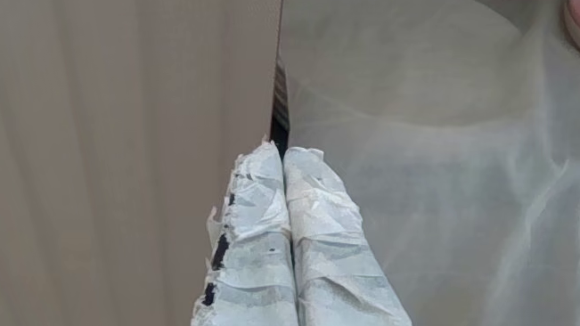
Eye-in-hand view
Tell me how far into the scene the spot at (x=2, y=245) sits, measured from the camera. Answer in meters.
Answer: 0.412 meters
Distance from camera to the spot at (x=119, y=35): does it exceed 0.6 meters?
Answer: no
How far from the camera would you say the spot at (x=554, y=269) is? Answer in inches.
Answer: 20.2 inches
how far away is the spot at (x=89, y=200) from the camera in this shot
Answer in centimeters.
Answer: 39.3 centimeters
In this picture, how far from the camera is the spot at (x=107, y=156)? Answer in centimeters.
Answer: 37.0 centimeters
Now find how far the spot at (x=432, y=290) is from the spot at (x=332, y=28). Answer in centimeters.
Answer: 25.4 centimeters
